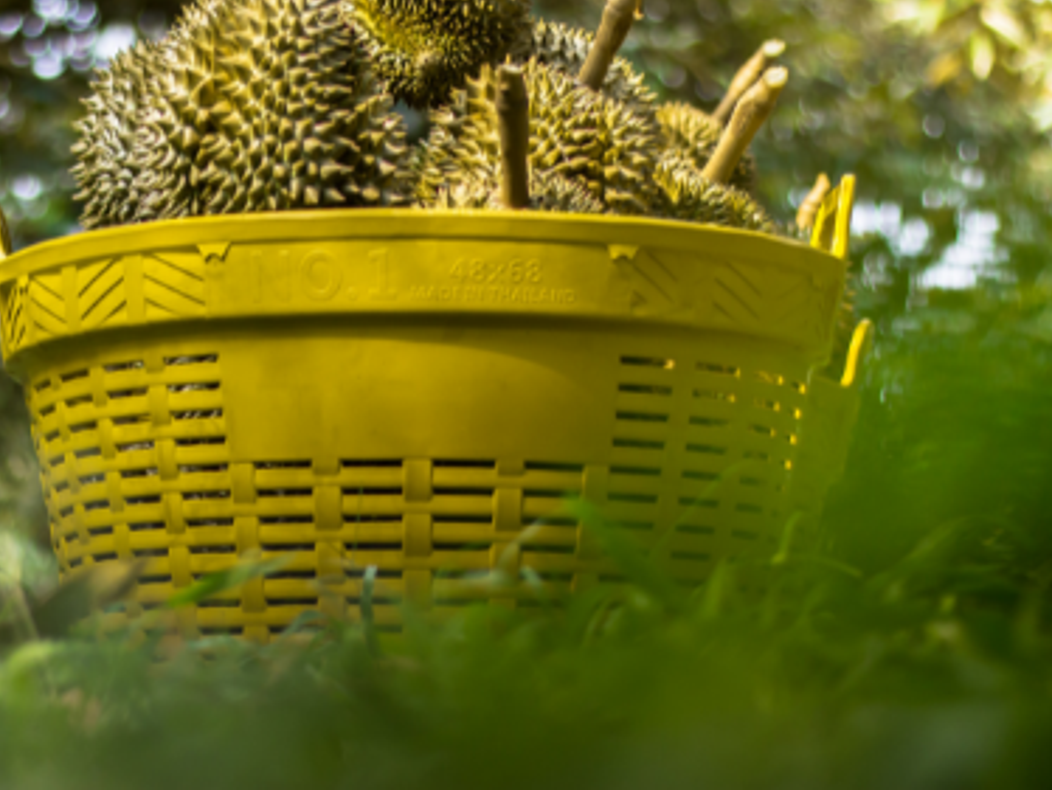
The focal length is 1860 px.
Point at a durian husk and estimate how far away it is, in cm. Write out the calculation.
Position in the image: (240, 116)
Opposite edges: (74, 147), (386, 96)
Size in pixels = sqrt((386 - 74)^2 + (147 - 96)^2) = 316 px
Real size ≈ 21.7 cm
Depth = focal length * real size / size in pixels = 1860 * 21.7 / 316 = 127.7 cm
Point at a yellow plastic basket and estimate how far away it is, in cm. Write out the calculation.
Position in the image: (423, 400)
Opposite edges: (35, 409), (853, 383)
Size in pixels = sqrt((853 - 35)^2 + (409 - 383)^2) = 818 px
Real size ≈ 49.7 cm
Depth = focal length * real size / size in pixels = 1860 * 49.7 / 818 = 113.0 cm
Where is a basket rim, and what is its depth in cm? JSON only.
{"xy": [412, 226], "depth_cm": 110.9}
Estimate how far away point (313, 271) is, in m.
1.121
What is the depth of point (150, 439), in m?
1.172
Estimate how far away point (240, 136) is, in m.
1.260
